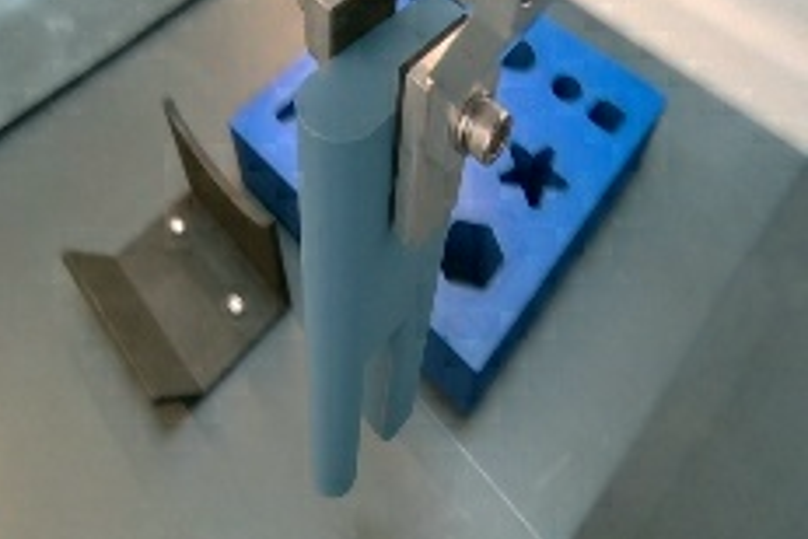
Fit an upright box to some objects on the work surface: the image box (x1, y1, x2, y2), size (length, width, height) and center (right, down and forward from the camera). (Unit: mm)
black metal bracket: [63, 98, 290, 402], [119, 105, 61], [-156, 3, 361] mm

